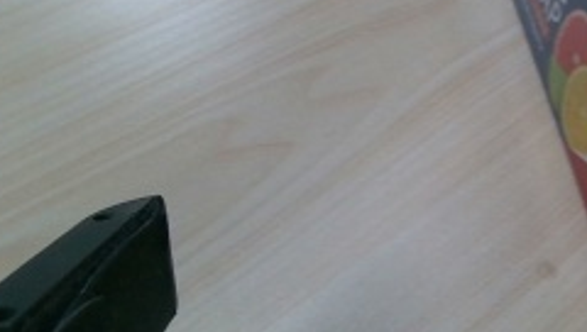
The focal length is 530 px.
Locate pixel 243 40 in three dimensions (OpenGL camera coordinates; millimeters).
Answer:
(-19, 49, -214)

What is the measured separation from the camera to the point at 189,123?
0.636ft

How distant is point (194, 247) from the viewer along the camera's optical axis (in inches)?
6.64

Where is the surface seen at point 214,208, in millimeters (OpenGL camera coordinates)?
(-25, -14, -175)

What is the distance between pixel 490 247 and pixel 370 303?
0.140 ft

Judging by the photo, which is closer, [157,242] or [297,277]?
[157,242]

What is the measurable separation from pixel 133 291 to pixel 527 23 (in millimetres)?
185

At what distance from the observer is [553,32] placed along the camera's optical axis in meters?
0.182

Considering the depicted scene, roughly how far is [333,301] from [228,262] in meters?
0.034

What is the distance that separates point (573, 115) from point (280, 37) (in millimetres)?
114

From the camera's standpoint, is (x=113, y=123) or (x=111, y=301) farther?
(x=113, y=123)

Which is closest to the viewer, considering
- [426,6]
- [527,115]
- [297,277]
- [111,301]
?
[111,301]

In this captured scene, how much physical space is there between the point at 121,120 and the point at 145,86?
0.055 ft

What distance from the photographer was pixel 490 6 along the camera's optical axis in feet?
0.713

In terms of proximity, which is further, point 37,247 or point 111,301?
point 37,247

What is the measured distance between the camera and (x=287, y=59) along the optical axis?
207 millimetres

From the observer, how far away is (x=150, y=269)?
3.50 inches

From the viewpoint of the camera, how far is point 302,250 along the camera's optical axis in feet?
0.543

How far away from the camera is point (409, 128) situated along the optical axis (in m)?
0.187

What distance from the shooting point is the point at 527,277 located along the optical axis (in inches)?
6.12

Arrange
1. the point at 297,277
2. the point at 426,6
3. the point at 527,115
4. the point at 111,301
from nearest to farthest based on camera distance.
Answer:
the point at 111,301 < the point at 297,277 < the point at 527,115 < the point at 426,6

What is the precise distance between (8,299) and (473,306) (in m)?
0.125

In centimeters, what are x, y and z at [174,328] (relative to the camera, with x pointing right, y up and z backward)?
(-3.3, -4.6, -15.5)
